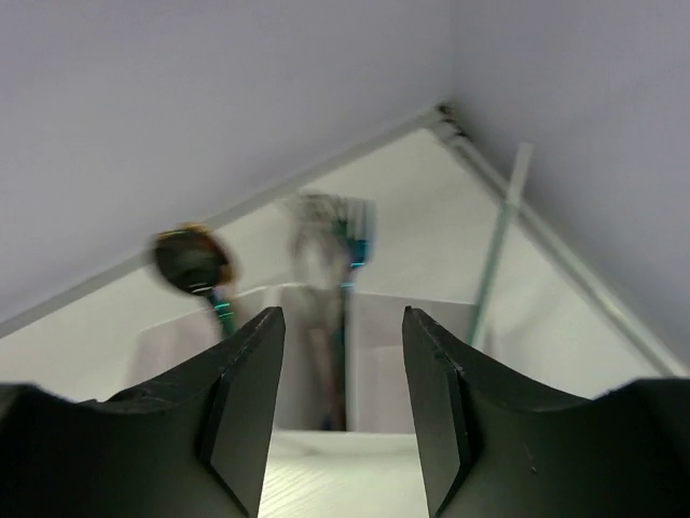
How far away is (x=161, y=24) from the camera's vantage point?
349 millimetres

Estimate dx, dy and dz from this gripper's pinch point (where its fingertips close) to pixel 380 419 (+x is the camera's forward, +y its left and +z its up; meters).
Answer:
(0.210, -0.033, -0.116)

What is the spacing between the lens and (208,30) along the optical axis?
367mm

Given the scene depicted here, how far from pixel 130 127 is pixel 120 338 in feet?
0.733

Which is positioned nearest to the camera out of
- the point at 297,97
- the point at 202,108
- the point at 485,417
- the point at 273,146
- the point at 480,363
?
the point at 485,417

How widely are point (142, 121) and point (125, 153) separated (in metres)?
0.041

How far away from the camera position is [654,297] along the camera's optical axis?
38.0 cm

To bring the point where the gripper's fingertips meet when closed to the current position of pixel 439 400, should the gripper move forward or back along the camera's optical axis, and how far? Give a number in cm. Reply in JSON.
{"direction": "back", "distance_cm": 6.1}

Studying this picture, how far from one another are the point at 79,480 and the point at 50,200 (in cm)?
47.5

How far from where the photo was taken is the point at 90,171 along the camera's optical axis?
420 mm

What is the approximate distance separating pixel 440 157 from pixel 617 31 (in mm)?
216

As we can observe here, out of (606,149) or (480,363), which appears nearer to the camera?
(480,363)

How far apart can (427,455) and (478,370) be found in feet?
0.104

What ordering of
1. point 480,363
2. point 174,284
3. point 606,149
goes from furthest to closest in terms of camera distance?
point 606,149 > point 174,284 > point 480,363

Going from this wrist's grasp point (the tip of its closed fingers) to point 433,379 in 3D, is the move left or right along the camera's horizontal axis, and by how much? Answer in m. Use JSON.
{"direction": "right", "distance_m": 0.021}

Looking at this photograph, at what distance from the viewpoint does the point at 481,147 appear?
0.509 meters

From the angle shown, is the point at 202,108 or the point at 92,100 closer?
the point at 92,100

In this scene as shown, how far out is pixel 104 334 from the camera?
0.468m

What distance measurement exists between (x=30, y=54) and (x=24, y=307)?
0.322 m

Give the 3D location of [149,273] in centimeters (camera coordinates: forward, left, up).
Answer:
(50.1, 22.7, -1.9)

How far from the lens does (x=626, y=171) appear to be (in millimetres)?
354

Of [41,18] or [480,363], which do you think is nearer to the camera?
[480,363]

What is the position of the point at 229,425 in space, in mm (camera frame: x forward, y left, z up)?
(83, 22, -33)

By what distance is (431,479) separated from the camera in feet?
0.323

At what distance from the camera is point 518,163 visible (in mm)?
478

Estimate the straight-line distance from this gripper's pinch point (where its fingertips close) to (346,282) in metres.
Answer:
0.135

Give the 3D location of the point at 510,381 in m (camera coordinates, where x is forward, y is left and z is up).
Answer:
(0.079, -0.032, -0.023)
